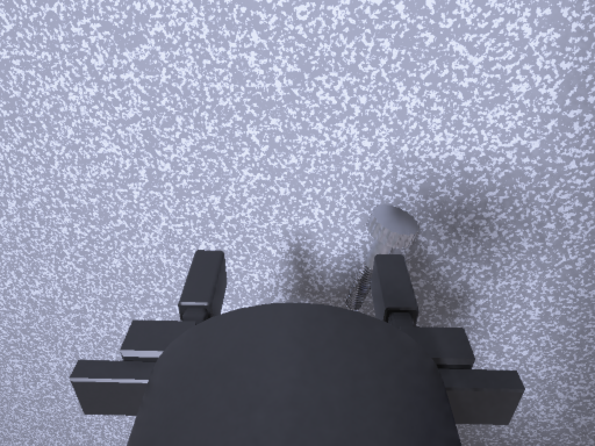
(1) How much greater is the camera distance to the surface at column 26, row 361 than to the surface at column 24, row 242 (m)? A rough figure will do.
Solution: 0.08 meters
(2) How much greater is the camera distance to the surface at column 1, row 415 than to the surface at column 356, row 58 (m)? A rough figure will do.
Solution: 0.24 meters
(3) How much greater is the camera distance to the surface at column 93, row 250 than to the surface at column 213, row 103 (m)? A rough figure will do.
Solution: 0.07 meters
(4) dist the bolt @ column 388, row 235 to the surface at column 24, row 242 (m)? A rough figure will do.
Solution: 0.24 meters
